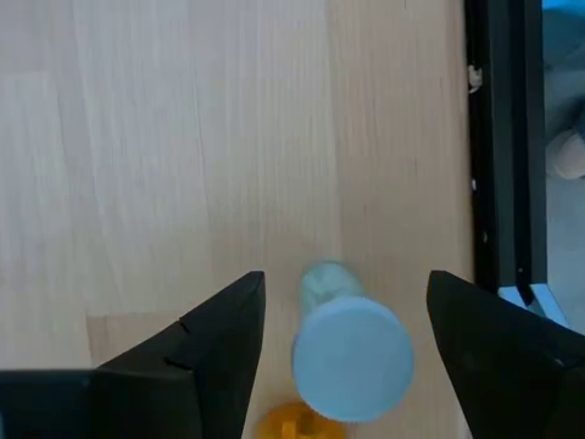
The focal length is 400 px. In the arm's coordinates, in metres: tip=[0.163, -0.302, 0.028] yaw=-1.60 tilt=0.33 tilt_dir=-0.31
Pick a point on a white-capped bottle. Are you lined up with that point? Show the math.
White-capped bottle: pixel (347, 348)
Going straight down, the gripper lands at: (344, 291)
Error right in the picture ≈ -0.004 m
Error up in the picture ≈ -0.006 m
Picture right, in the arm's axes = (cos(yaw), sin(yaw)) = (cos(-1.60), sin(-1.60)) = (-0.029, -1.000)
Picture up, in the arm's axes = (-sin(yaw), cos(yaw)) = (1.000, -0.029)
Move = error right * picture right + error up * picture up = -0.004 * (-0.029, -1.000) + (-0.006) * (1.000, -0.029) = (-0.006, 0.004) m
Target = tip + move = (0.163, -0.302) + (-0.006, 0.004) = (0.157, -0.298) m
Length of the move = sqrt((-0.006)^2 + 0.004^2) = 0.007 m
Lined up (within 0.02 m)? 0.007 < 0.02, so yes
